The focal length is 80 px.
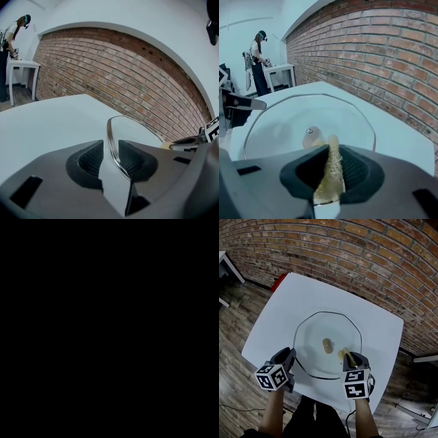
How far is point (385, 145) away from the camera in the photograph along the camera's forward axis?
193 millimetres

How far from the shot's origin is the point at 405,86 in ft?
0.915

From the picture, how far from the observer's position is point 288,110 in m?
0.320

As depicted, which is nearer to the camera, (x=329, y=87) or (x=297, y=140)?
(x=297, y=140)

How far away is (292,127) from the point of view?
25.6cm

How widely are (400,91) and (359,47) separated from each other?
14.07 inches

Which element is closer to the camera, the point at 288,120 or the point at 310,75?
the point at 288,120

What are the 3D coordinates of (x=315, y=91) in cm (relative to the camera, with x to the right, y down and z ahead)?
(-8.0, -11.1, 47.2)

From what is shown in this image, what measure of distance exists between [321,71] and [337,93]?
472mm

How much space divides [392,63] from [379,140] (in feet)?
1.245

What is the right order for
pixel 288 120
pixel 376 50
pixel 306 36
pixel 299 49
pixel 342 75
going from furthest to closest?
pixel 299 49 > pixel 306 36 > pixel 342 75 > pixel 376 50 > pixel 288 120

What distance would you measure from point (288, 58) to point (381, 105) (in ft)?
7.449

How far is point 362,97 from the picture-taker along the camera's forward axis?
1.711 feet

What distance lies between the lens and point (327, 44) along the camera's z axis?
0.581 metres

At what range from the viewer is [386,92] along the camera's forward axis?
376 millimetres

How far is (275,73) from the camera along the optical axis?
1397 millimetres

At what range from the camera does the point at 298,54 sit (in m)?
1.142

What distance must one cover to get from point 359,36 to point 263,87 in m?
2.016

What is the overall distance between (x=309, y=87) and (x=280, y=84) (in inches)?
89.56

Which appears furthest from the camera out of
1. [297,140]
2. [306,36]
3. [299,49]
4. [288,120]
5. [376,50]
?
[299,49]

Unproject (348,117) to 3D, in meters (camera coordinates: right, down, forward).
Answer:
(0.078, 0.033, 0.296)

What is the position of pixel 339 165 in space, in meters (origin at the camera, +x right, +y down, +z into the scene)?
(0.013, 0.076, 0.095)

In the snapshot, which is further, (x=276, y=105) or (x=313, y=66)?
(x=313, y=66)
